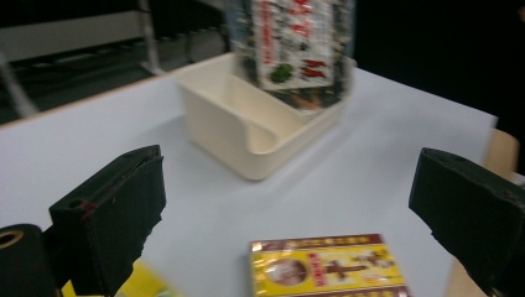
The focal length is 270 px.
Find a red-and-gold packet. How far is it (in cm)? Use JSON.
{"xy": [336, 266], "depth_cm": 21.7}
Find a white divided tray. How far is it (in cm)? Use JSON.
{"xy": [248, 129], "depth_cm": 25.5}
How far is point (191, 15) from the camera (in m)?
2.369
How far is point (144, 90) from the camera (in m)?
0.448
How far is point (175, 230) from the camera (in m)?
0.255
